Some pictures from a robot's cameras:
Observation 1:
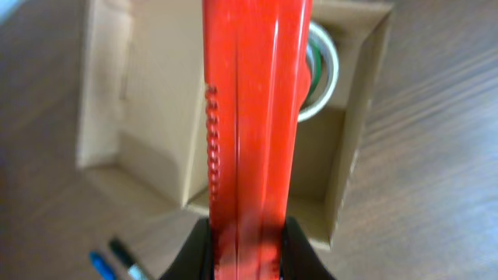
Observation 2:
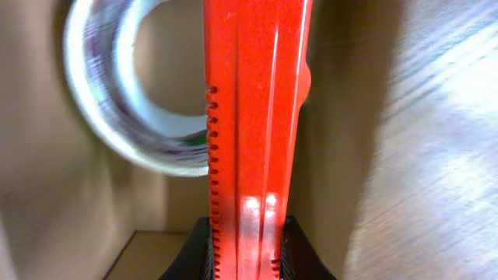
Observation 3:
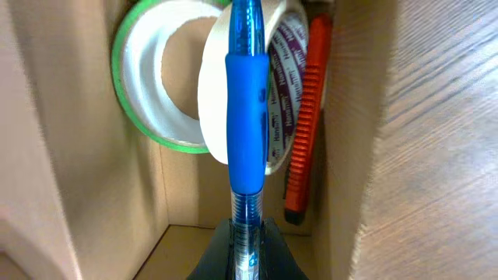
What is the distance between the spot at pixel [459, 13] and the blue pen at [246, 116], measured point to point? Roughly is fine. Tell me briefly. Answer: I get 18 cm.
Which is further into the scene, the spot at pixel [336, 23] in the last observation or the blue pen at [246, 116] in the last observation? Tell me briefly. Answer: The spot at pixel [336, 23] in the last observation is more distant.
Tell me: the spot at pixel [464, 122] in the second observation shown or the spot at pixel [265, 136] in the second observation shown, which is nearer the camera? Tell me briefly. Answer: The closer one is the spot at pixel [265, 136] in the second observation shown.
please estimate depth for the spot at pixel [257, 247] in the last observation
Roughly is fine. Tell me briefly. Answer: Roughly 8 cm.
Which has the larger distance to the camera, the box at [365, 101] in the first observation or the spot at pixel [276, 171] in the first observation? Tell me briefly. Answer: The box at [365, 101] in the first observation, I'd say.
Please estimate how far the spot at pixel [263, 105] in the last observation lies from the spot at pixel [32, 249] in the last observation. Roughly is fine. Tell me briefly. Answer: About 18 cm, straight-line.
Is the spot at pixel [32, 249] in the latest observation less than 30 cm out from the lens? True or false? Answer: true
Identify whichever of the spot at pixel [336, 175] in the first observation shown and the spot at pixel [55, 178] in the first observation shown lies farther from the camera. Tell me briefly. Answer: The spot at pixel [55, 178] in the first observation shown lies farther out.
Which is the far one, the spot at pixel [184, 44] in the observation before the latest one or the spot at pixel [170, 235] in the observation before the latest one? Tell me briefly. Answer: I'd go with the spot at pixel [170, 235] in the observation before the latest one.
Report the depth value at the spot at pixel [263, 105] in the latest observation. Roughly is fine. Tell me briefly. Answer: Looks like 7 cm.
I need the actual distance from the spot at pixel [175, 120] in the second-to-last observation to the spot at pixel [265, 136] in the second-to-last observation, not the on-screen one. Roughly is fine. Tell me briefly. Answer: Roughly 13 cm in a straight line.
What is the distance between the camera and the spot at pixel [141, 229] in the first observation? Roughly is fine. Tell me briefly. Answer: 36 cm from the camera.
